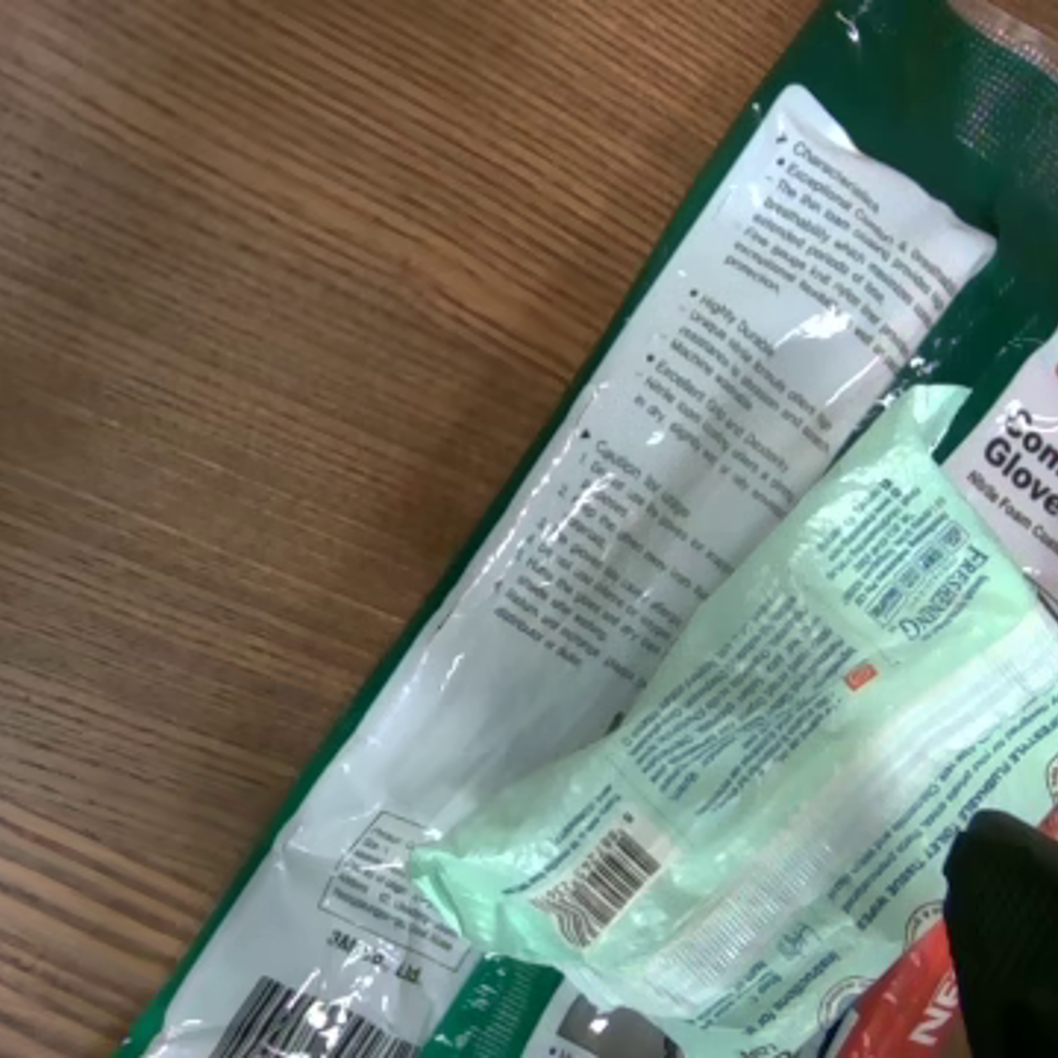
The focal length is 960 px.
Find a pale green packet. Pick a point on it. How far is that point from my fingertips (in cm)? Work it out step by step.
Where the fingertips would meet: pixel (452, 869), depth ≈ 9.5 cm
Pale green packet: pixel (703, 865), depth ≈ 16.3 cm
Forward = object depth − fingertip depth = 16.3 − 9.5 = 6.8 cm
Right of the fingertips ≈ 4.2 cm
Down from the fingertips ≈ 2.3 cm
Straight-line distance = √(forward² + right² + down²) = √(6.8² + 4.2² + 2.3²) = 8.3 cm
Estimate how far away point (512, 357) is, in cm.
19.0
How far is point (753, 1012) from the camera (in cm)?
16.4
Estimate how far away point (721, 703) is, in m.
0.164
